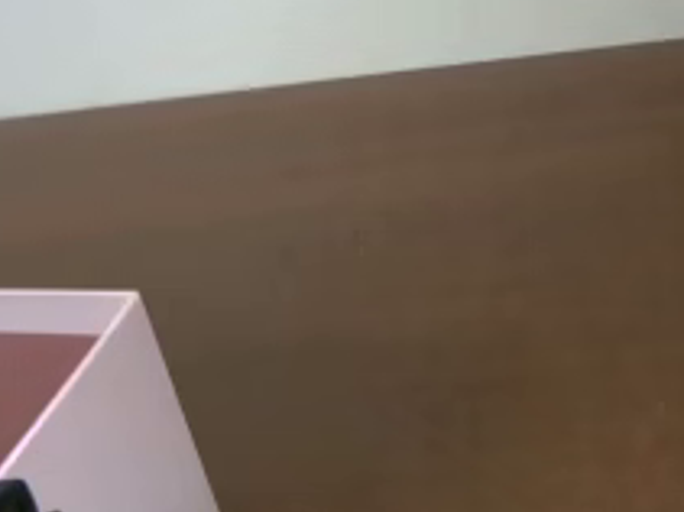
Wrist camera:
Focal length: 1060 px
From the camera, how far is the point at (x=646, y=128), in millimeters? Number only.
513
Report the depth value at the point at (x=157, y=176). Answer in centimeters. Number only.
57.2
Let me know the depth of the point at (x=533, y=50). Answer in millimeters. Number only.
612
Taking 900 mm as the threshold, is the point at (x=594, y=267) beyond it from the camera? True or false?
false
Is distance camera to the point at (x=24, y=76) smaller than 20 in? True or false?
false
